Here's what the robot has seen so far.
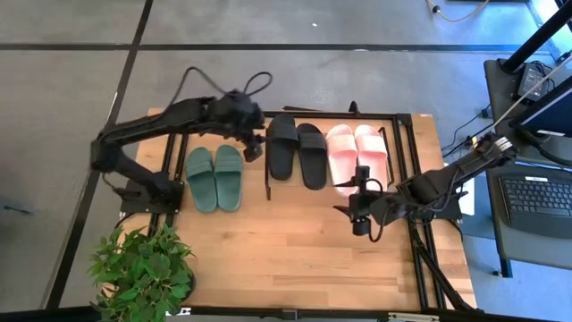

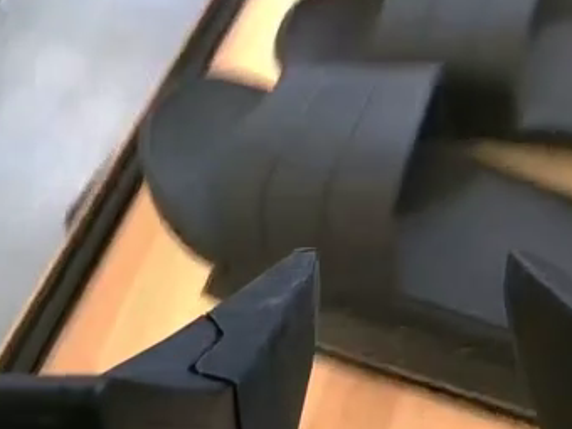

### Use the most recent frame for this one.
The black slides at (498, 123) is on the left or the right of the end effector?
right

